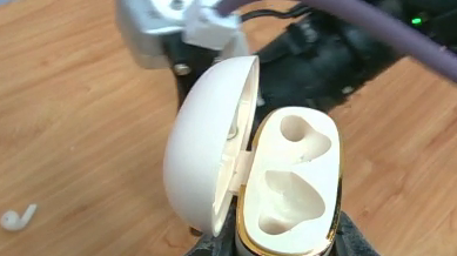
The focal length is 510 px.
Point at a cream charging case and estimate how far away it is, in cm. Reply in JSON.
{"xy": [279, 172], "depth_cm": 11.6}
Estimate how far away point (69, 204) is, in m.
0.442
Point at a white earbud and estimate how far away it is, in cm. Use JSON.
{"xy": [12, 222], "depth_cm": 41.2}
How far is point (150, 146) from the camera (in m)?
0.507
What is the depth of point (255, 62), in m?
0.124
